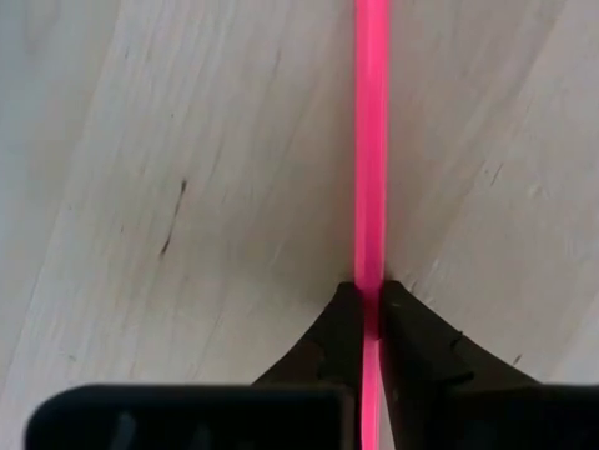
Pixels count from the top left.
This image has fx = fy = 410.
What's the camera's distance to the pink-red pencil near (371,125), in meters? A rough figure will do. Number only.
0.07
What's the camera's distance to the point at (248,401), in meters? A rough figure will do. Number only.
0.04
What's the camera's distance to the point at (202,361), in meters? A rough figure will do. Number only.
0.09
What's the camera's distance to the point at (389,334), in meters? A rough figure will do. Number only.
0.08
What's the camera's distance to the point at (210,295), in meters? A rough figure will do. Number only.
0.08
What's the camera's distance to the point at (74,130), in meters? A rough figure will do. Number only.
0.07
